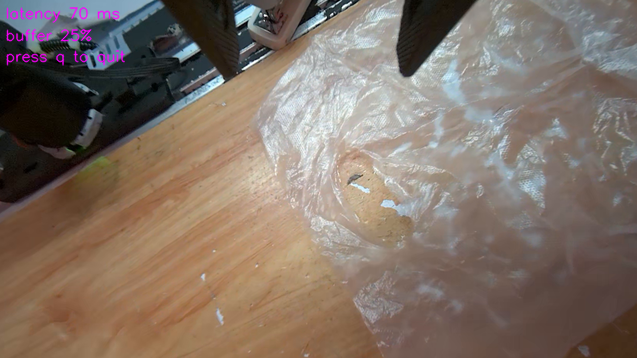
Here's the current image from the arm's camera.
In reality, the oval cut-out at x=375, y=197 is 1.4 in wide.
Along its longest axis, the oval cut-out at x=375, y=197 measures 3.2 in.
